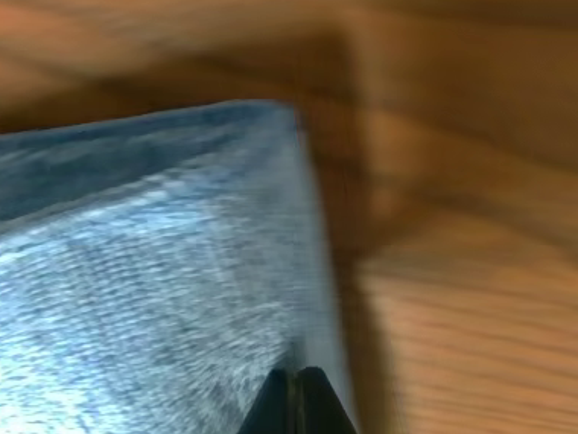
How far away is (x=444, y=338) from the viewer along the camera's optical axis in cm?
11.7

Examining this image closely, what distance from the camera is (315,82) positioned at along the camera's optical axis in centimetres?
9.8

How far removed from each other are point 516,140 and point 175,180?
6.9 centimetres

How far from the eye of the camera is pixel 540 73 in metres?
0.091

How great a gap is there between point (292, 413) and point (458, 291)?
5.4 centimetres

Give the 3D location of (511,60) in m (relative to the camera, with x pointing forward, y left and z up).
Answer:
(0.091, -0.041, 0.029)

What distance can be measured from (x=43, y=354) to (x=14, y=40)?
2.88 inches

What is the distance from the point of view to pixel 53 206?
111 millimetres

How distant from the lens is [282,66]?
0.098 meters

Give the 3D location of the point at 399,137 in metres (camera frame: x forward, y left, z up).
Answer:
(0.100, -0.022, 0.016)

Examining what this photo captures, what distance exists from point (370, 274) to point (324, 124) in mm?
36

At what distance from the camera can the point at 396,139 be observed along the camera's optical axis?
100 mm

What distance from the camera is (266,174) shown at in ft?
0.336

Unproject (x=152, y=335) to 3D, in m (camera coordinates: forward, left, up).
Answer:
(0.116, 0.032, -0.028)

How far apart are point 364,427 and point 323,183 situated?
0.232 feet

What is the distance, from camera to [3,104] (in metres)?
0.112

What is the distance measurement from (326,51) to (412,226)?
4.1 centimetres

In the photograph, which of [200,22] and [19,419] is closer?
[200,22]

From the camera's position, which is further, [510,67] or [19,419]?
[19,419]

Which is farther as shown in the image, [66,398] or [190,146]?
[66,398]

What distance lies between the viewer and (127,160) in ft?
0.350
